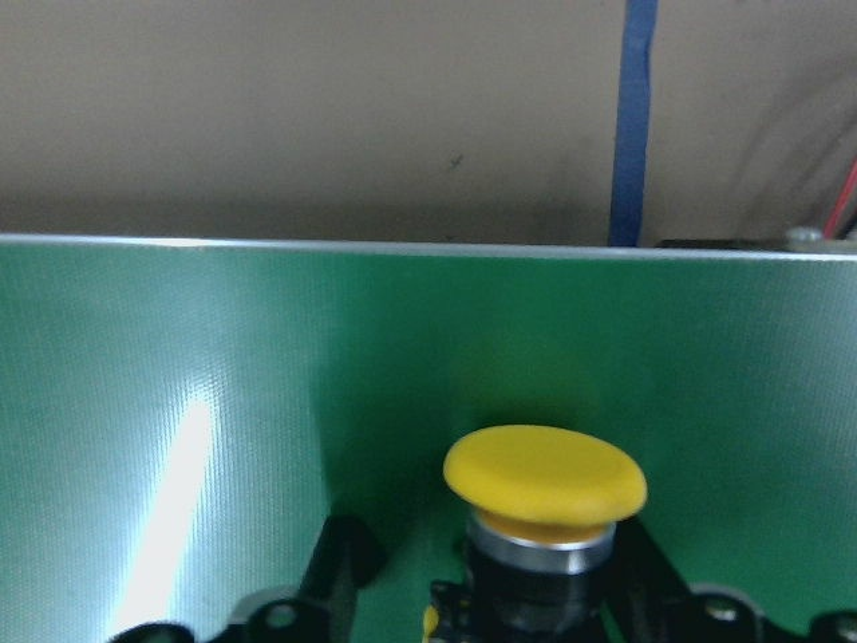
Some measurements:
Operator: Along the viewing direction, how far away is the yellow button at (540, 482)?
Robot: 11.2 centimetres
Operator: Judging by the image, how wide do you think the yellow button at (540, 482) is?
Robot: 2.4 centimetres
